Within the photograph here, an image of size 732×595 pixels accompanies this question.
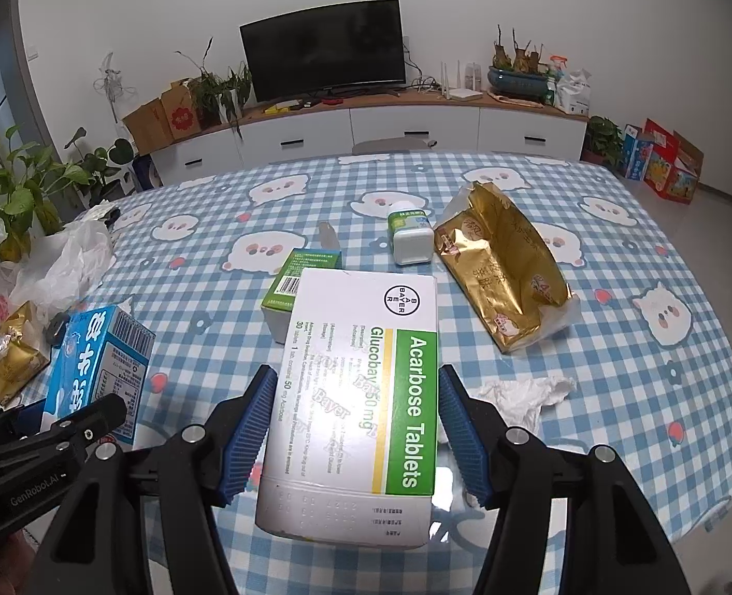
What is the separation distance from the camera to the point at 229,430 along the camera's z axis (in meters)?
0.078

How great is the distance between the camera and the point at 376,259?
339 millimetres

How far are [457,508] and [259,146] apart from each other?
61.63 inches

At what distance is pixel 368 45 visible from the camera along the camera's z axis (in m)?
1.088

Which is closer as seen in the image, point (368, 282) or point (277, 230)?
point (368, 282)

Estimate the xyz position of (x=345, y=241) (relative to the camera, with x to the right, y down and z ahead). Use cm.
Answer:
(-2.3, -6.4, 36.4)

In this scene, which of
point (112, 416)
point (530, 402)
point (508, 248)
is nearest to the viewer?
point (112, 416)

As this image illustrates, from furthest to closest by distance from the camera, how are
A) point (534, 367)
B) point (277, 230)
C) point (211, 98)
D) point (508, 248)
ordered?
point (211, 98) > point (277, 230) > point (508, 248) > point (534, 367)

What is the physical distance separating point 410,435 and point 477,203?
0.858 feet

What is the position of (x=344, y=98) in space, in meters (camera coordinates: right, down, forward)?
(-0.093, -0.912, 1.260)

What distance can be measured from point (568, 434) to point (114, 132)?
2458 mm

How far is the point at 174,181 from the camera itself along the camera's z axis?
1485 millimetres

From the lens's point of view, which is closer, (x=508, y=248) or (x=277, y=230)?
(x=508, y=248)

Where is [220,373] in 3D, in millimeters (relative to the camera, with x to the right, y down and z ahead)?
(-130, 69, 260)

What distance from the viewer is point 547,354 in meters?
0.241

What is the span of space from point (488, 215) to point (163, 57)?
1.904m

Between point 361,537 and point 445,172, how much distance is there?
0.482 m

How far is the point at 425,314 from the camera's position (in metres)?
0.129

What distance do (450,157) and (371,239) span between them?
0.259m

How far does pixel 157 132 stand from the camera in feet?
3.932

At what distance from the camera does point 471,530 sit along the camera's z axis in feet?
0.526

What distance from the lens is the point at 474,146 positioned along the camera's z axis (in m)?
1.294

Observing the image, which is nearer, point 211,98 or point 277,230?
point 277,230
